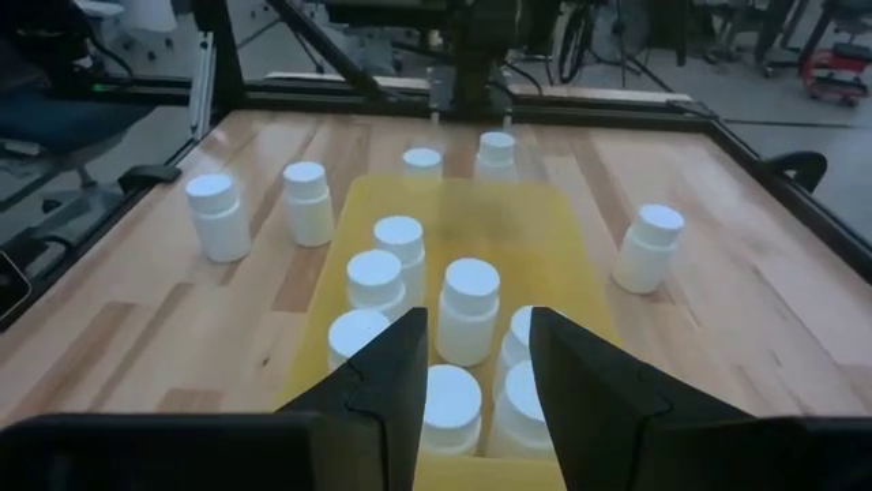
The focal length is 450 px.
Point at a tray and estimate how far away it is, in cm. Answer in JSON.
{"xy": [507, 224], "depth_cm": 41.9}
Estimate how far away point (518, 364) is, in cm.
23.5
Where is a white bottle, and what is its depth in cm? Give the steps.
Pixel: (220, 217)
Opposite edges: (209, 175), (230, 261)
Size in the image = sqrt((230 - 209)^2 + (261 - 175)^2) = 89 px
Real size: about 7.6 cm
Depth = focal length * real size / size in the image = 450 * 7.6 / 89 = 38.4 cm
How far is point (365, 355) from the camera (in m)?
0.08
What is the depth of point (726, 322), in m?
0.36
